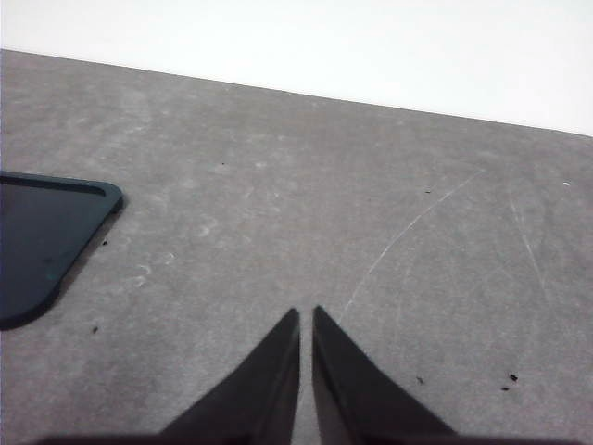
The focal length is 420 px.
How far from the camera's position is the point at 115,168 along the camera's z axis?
1.355 ft

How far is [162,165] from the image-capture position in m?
0.430

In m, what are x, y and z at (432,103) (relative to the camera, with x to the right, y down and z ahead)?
(0.215, -0.198, 0.702)

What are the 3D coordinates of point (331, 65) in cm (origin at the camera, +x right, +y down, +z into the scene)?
(4.4, -25.2, 67.4)

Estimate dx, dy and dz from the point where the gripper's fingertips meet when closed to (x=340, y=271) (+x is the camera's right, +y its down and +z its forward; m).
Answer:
(0.028, 0.010, 0.206)

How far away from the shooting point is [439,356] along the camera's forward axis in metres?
0.272

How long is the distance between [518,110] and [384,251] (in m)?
0.496

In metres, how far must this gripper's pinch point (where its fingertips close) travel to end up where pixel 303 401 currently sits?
0.128

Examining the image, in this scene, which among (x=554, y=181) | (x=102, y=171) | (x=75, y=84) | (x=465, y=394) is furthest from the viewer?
(x=75, y=84)

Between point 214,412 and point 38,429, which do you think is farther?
point 38,429

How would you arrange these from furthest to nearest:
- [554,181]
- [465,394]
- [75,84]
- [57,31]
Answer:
[57,31] > [75,84] > [554,181] > [465,394]

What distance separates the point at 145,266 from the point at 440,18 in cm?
57.0

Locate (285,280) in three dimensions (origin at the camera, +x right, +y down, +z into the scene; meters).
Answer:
(-0.014, 0.044, 0.312)

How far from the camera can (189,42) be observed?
2.179ft

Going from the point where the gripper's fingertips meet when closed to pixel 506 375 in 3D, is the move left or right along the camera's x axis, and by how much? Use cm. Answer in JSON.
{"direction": "right", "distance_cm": 12.8}

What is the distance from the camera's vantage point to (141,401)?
0.218m

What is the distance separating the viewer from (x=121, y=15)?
25.51 inches

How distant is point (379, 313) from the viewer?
0.297 m

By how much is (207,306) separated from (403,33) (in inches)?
21.61

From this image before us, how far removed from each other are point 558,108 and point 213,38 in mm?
575

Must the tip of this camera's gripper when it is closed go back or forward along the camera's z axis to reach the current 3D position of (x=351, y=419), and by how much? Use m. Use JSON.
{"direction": "back", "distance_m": 0.053}

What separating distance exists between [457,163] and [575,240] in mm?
172

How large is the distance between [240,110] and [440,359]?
17.56 inches

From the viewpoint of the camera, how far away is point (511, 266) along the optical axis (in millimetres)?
370

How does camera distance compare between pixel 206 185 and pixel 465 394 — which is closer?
pixel 465 394

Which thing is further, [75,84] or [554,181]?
[75,84]

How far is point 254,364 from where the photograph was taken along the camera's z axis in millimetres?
88
